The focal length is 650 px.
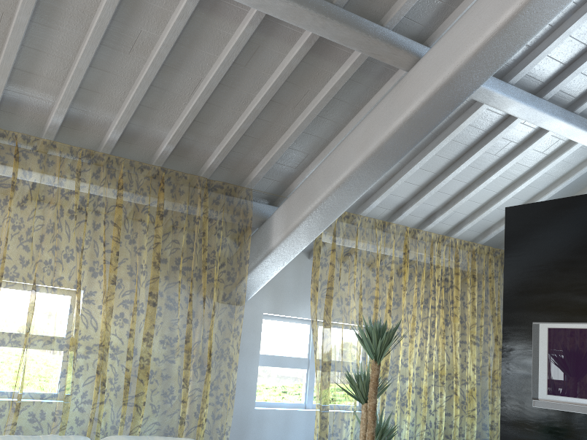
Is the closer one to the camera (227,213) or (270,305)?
(270,305)

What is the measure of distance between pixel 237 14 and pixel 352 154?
1.32m

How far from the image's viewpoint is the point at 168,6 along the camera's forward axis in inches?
157

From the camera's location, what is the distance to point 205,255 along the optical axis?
15.2 m

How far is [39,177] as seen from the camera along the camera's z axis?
974cm

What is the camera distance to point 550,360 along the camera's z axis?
490 centimetres

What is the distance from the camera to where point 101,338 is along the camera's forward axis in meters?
13.2

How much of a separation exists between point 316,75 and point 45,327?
267 inches

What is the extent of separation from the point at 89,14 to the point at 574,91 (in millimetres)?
3861

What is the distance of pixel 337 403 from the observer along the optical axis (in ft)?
38.2

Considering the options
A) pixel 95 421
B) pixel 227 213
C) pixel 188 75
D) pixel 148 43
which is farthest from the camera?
pixel 227 213

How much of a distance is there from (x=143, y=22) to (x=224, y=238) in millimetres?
7176

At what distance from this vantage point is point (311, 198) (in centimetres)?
513

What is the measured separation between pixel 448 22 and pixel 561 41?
0.95 meters

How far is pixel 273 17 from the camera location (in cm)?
423

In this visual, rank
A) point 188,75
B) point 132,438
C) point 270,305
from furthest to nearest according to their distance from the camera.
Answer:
point 270,305 > point 188,75 > point 132,438

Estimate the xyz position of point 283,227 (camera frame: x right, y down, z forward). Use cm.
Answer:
(-9, 6, 539)

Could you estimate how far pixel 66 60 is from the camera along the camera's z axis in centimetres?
418

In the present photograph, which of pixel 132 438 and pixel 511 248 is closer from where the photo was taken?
pixel 132 438

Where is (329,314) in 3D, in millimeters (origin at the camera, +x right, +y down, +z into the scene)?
(932, 2417, 16596)

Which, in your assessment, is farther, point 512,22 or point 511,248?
point 511,248

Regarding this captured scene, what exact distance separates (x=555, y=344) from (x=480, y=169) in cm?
187

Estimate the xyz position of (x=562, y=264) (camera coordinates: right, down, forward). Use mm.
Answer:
(2057, 342, 5030)
